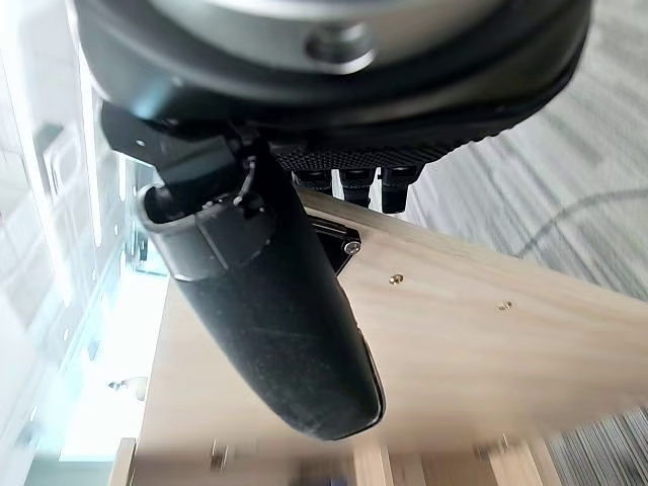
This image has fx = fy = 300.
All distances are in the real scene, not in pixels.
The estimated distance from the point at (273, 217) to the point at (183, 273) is 2.2 cm.
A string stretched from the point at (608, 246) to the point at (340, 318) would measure 85.3 cm.
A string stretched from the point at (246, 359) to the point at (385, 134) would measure 5.8 cm.
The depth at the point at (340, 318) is 7.5 cm.
